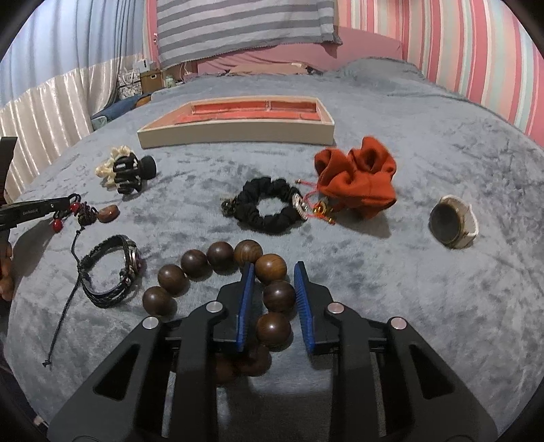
farther of the black scrunchie at [269, 206] and the surface at [302, 105] ... The surface at [302, 105]
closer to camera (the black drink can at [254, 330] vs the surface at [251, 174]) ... Not visible
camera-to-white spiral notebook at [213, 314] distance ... White spiral notebook not found
orange scrunchie (x, y) ... [357, 180]
camera depth of the surface at [369, 146] ... 0.17 metres
the surface at [109, 311] depth value ... 0.10 metres
